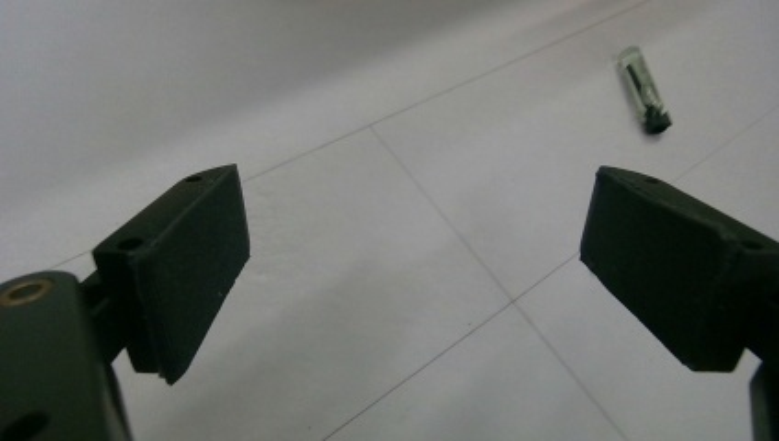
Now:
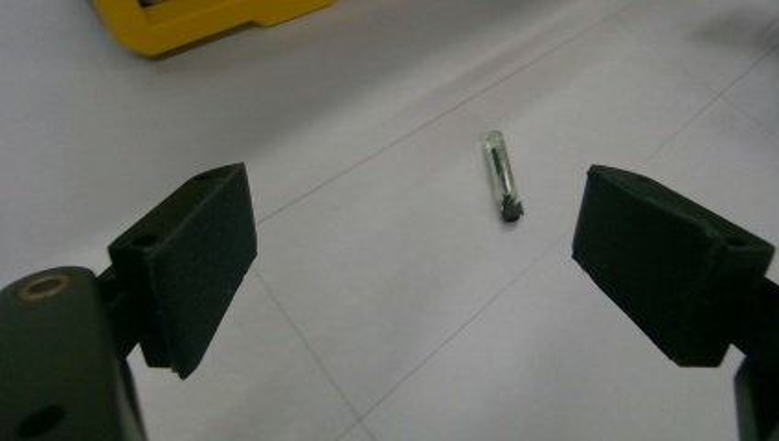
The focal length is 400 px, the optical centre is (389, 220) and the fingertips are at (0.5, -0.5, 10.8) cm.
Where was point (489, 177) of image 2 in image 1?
[626, 91]
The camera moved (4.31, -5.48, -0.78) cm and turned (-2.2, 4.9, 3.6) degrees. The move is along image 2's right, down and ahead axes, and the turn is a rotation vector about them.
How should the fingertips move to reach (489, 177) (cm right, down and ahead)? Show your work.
Same point in image 1: (626, 91)
Lens distortion: small
Corrected for the turn = (626, 91) rotated by (2.2, -4.9, -3.6) degrees = (576, 67)
Shift in y = 67 - 177 = -110 px
Pixels from centre = 67 - 220 = -153 px
Depth = (focal length * move down - pixels from centre * move ahead) / shift = (400 * (-5.48) - (-153) * (-0.78)) / (-110) = (-2192 - 119.34) / (-110) = -2311.34 / (-110) = 21.0 cm
Right of the camera = (x - centre x) * depth / focal length = (489 - 389) * 21.0 / 400 = 5.2 cm
Down from the camera = (y - centre y) * depth / focal length = (177 - 220) * 21.0 / 400 = -2.3 cm
Offset = (right, down, depth) - fingertips = (5.2, -2.3, 21.0) - (0.5, -0.5, 10.8) = (4.7, -1.8, 10.2) cm
If I closed now, would that point be between the fingertips? no
